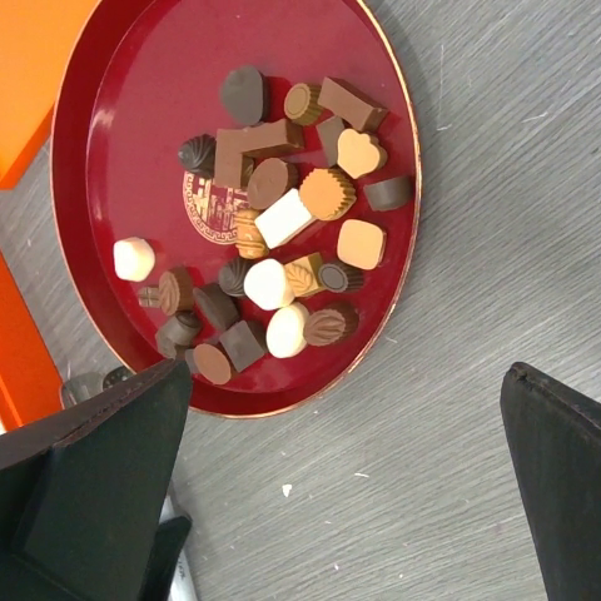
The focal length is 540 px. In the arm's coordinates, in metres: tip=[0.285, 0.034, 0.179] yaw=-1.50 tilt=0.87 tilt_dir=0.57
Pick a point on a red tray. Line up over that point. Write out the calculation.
Red tray: pixel (160, 49)
Where the gripper would land: (496, 303)
Gap right in the image ≈ -0.235 m
Gap up in the image ≈ 0.165 m
Image right, in the arm's axes = (cos(yaw), sin(yaw)) = (cos(-1.50), sin(-1.50)) = (0.071, -0.997)
Image up, in the arm's axes = (-sin(yaw), cos(yaw)) = (0.997, 0.071)
Move = gap right × image right + gap up × image up = -0.235 × (0.071, -0.997) + 0.165 × (0.997, 0.071) = (0.148, 0.246) m
Goal = tip + move = (0.285, 0.034) + (0.148, 0.246) = (0.433, 0.280) m
Distance to move = √(0.148² + 0.246²) = 0.287 m
Lined up before the move (within 0.02 m)? 0.287 ≥ 0.02, so no
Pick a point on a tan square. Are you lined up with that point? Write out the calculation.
Tan square: pixel (359, 247)
Where the gripper would land: (496, 303)
Gap right in the image ≈ -0.075 m
Gap up in the image ≈ 0.030 m
Image right, in the arm's axes = (cos(yaw), sin(yaw)) = (cos(-1.50), sin(-1.50)) = (0.071, -0.997)
Image up, in the arm's axes = (-sin(yaw), cos(yaw)) = (0.997, 0.071)
Move = gap right × image right + gap up × image up = -0.075 × (0.071, -0.997) + 0.030 × (0.997, 0.071) = (0.025, 0.077) m
Goal = tip + move = (0.285, 0.034) + (0.025, 0.077) = (0.310, 0.111) m
Distance to move = √(0.025² + 0.077²) = 0.081 m
Lined up (within 0.02 m)? 0.081 ≥ 0.02, so no
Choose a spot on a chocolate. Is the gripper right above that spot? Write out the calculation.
Chocolate: pixel (341, 276)
Where the gripper would land: (496, 303)
Gap right in the image ≈ -0.085 m
Gap up in the image ≈ 0.013 m
Image right, in the arm's axes = (cos(yaw), sin(yaw)) = (cos(-1.50), sin(-1.50)) = (0.071, -0.997)
Image up, in the arm's axes = (-sin(yaw), cos(yaw)) = (0.997, 0.071)
Move = gap right × image right + gap up × image up = -0.085 × (0.071, -0.997) + 0.013 × (0.997, 0.071) = (0.007, 0.086) m
Goal = tip + move = (0.285, 0.034) + (0.007, 0.086) = (0.292, 0.120) m
Distance to move = √(0.007² + 0.086²) = 0.086 m
Lined up (within 0.02 m)? 0.086 ≥ 0.02, so no
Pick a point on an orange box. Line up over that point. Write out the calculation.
Orange box: pixel (13, 363)
Where the gripper would land: (496, 303)
Gap right in the image ≈ -0.403 m
Gap up in the image ≈ -0.074 m
Image right, in the arm's axes = (cos(yaw), sin(yaw)) = (cos(-1.50), sin(-1.50)) = (0.071, -0.997)
Image up, in the arm's axes = (-sin(yaw), cos(yaw)) = (0.997, 0.071)
Move = gap right × image right + gap up × image up = -0.403 × (0.071, -0.997) + (-0.074) × (0.997, 0.071) = (-0.102, 0.397) m
Goal = tip + move = (0.285, 0.034) + (-0.102, 0.397) = (0.183, 0.431) m
Distance to move = √((-0.102)² + 0.397²) = 0.410 m
Lined up before the move (within 0.02 m)? 0.410 ≥ 0.02, so no
